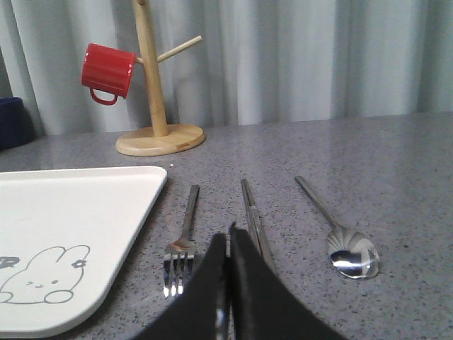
| L/R offset from the gripper to the slim silver utensil at [258, 236] | Right 0.026 metres. |
| the fork at [180, 251] sideways distance from gripper | Left 0.038 metres. |
| gripper lateral delta to the white plate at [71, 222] | Left 0.158 metres. |
| fingertip-to-spoon distance | 0.182 metres. |
| the slim silver utensil at [258, 236] depth along approach from the fingertips | 0.167 metres. |
| remaining stroke from the gripper tips to the fork at [180, 251] | 0.128 metres. |
